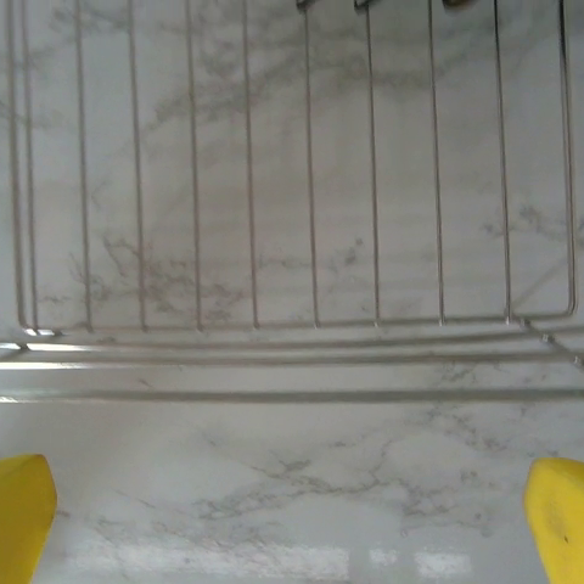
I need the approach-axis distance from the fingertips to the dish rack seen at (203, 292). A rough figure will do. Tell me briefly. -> 18cm along the approach axis.
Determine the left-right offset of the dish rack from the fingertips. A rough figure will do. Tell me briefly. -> Roughly 5cm to the left.
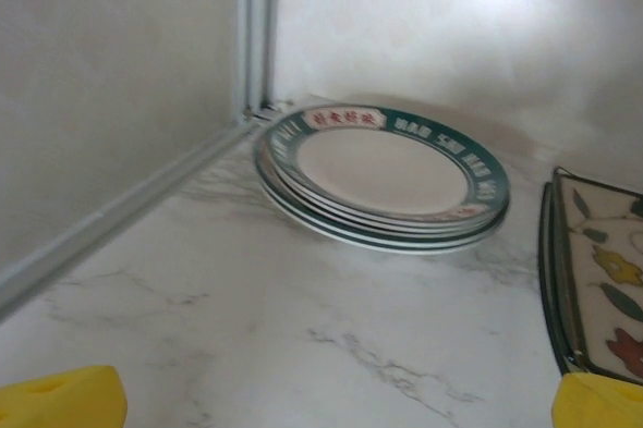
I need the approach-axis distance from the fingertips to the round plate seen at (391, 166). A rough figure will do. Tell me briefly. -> 26cm along the approach axis.
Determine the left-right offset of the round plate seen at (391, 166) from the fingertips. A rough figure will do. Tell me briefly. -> Roughly 4cm to the right.
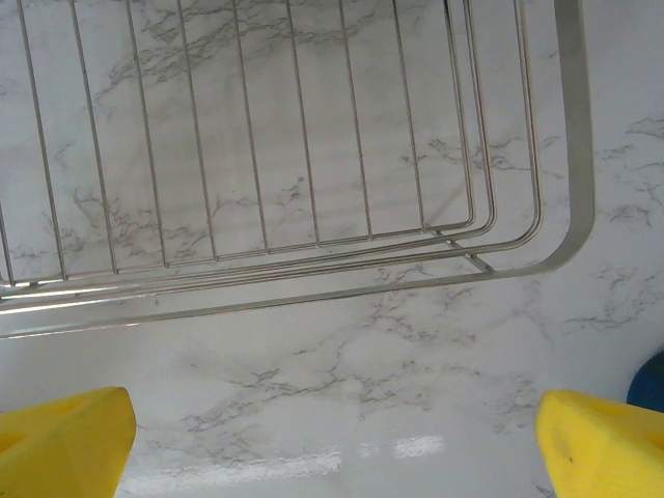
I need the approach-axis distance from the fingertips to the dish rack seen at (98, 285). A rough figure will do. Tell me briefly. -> 16cm along the approach axis.
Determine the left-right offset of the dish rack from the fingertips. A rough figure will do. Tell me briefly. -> Roughly 15cm to the left.
